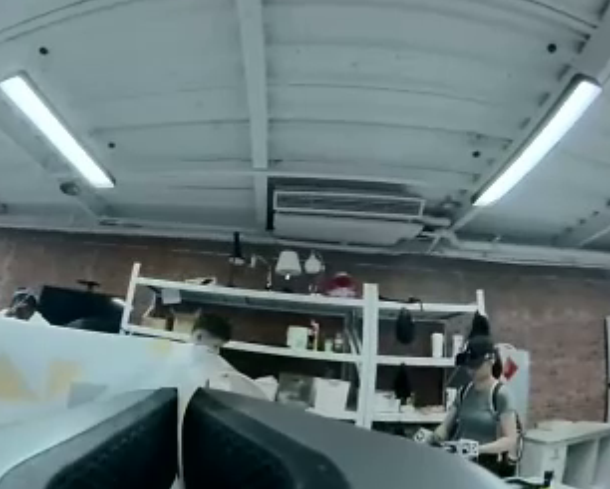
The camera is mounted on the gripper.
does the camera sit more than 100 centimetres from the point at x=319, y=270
yes
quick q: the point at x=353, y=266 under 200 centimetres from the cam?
no
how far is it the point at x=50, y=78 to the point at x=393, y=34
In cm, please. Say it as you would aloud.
two hundred fifteen centimetres
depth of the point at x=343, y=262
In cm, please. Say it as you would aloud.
three hundred thirty centimetres
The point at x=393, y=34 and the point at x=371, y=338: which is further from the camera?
the point at x=371, y=338
